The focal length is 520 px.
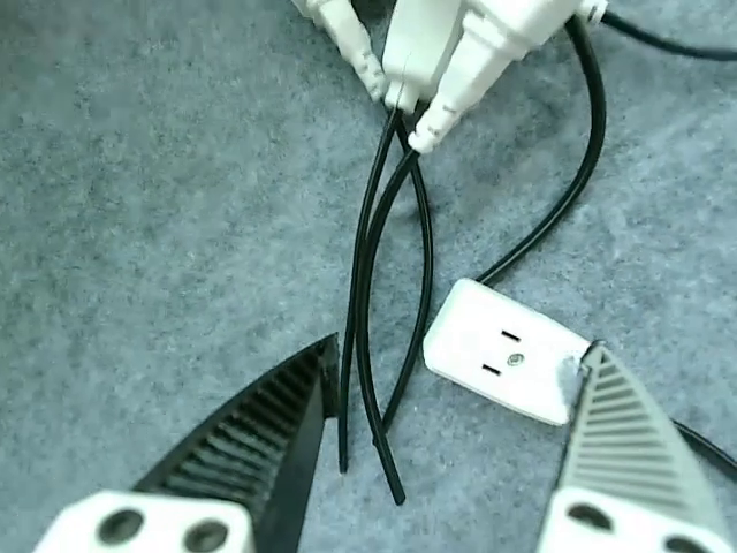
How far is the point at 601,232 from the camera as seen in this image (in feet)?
0.549

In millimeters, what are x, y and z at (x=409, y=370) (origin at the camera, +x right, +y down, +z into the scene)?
(14, 32, 180)

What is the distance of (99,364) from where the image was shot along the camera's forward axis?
209 mm

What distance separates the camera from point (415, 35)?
0.148 metres

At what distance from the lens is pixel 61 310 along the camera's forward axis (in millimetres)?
212

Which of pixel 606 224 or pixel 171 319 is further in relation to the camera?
pixel 171 319

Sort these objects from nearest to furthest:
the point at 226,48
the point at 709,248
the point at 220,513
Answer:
the point at 220,513, the point at 709,248, the point at 226,48

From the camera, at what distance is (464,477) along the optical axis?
0.180 m

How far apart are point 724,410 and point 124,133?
23.2 centimetres

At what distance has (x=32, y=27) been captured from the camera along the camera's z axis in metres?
0.213

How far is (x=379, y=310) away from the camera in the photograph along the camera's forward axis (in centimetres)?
18.3

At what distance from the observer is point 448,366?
157 mm

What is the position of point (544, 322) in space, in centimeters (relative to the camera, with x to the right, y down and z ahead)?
(5.2, 1.3, 15.3)

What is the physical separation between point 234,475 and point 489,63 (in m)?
0.109

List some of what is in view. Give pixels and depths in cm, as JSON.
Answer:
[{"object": "white outlet socket", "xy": [498, 350], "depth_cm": 15.4}]

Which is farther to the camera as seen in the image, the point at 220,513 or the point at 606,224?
the point at 606,224

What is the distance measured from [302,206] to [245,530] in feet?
0.431

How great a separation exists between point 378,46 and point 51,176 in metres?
0.141
